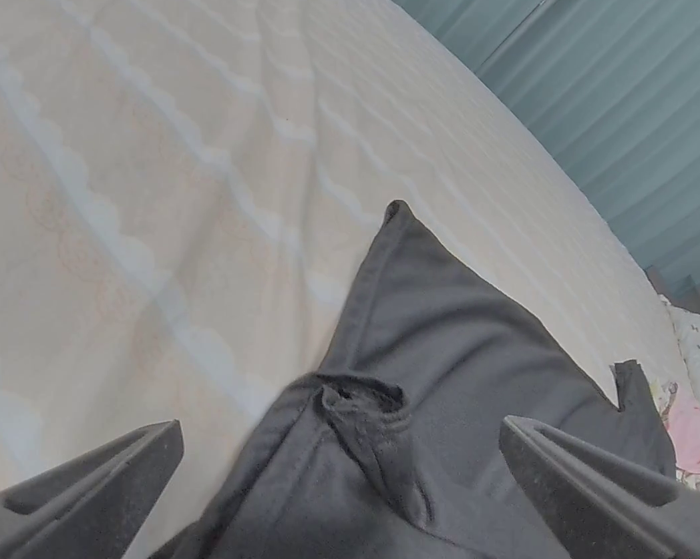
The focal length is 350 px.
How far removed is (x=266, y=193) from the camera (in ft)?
0.67

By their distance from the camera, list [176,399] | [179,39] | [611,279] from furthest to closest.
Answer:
1. [611,279]
2. [179,39]
3. [176,399]

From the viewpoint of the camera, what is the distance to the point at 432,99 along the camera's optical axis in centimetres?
54.0

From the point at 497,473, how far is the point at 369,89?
417mm

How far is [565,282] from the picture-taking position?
0.46m

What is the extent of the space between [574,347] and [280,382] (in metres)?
0.36

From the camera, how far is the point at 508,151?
0.67 metres

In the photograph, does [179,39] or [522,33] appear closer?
[179,39]

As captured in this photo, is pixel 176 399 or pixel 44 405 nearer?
pixel 44 405

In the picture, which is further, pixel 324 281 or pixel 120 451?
pixel 324 281

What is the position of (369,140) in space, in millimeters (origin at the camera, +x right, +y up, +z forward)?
(19, 134, 319)

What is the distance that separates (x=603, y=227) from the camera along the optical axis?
3.339 ft

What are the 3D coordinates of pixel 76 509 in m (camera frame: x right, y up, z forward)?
(-0.050, -0.043, 0.046)

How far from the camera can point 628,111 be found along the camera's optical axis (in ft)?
3.71

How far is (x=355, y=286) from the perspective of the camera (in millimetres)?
206

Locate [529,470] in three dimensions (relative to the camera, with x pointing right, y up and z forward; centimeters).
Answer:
(4.6, -5.0, 7.8)

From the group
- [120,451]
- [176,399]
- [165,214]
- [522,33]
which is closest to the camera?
[120,451]

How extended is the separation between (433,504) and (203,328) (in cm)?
13.8

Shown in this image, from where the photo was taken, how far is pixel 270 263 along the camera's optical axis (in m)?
0.18

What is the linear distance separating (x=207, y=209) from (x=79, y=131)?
0.09m

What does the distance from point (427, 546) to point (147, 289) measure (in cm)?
17.3

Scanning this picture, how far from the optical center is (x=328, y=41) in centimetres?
42.2

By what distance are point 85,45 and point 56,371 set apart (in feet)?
0.73
